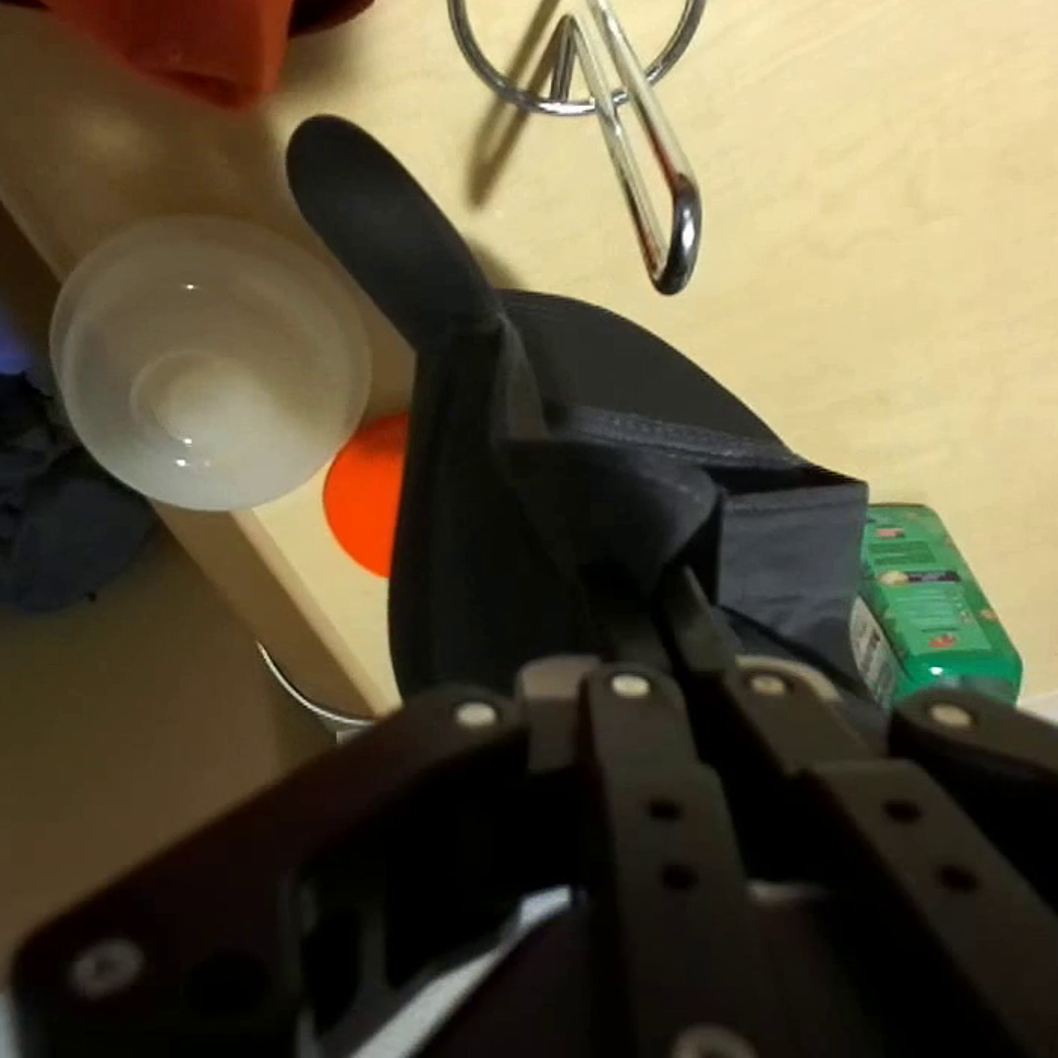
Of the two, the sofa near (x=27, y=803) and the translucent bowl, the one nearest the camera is the translucent bowl.
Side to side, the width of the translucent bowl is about 18.8 cm.
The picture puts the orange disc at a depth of 74.4 cm.
